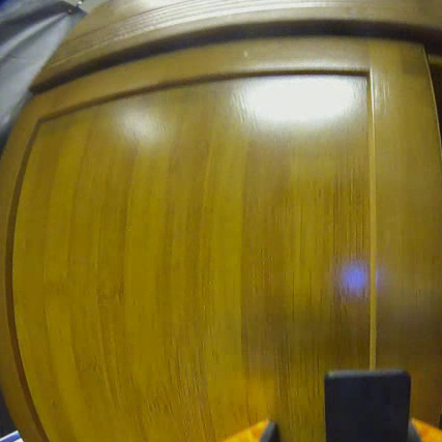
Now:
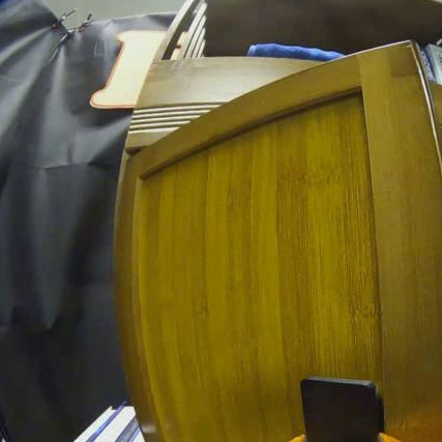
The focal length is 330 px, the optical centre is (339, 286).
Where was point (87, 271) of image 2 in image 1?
hidden
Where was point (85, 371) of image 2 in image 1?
hidden
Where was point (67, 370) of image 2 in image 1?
hidden
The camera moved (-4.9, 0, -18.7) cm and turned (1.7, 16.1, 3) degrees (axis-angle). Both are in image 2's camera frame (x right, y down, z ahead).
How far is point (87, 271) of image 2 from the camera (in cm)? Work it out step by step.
In image 1: hidden, so can't triangulate
Depth ≈ 50.9 cm
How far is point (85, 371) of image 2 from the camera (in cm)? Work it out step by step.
In image 1: hidden, so can't triangulate
Depth ≈ 49.7 cm
